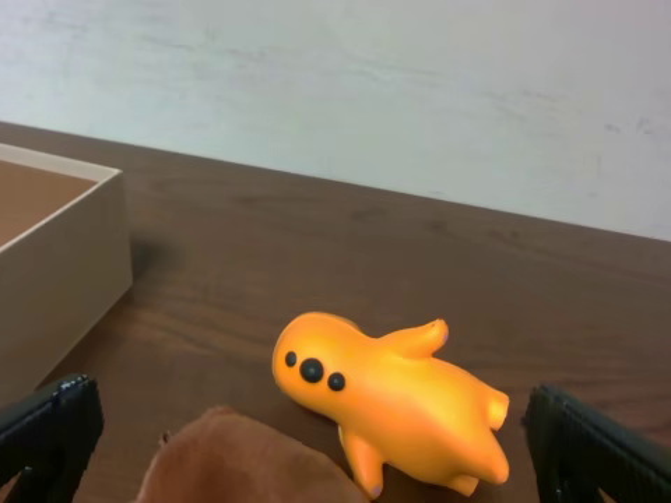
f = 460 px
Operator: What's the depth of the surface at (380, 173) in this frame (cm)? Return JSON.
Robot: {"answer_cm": 61.1}
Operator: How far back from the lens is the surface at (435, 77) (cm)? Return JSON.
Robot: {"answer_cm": 54.1}
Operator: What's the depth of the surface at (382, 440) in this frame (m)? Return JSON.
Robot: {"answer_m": 0.251}
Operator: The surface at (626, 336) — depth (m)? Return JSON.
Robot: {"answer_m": 0.430}
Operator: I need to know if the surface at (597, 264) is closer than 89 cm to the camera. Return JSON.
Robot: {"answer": true}
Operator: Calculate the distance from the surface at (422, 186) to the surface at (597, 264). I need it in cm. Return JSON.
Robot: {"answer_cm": 22.5}
